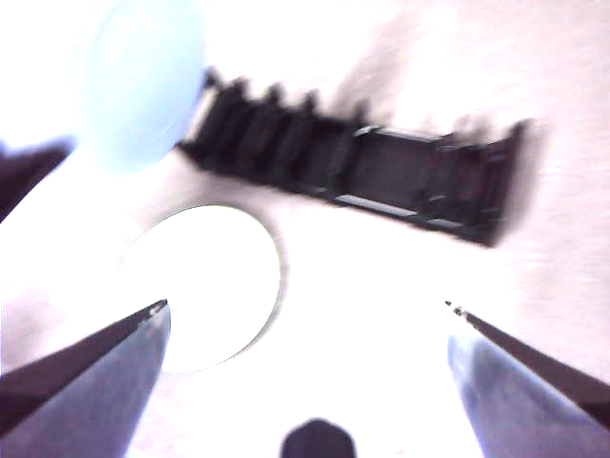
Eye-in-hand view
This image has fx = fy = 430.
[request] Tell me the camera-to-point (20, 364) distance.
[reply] Roughly 55.7 cm from the viewpoint.
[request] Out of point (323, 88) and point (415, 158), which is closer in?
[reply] Point (415, 158), I think.
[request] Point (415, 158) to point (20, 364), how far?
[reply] It comes to 57.0 cm.
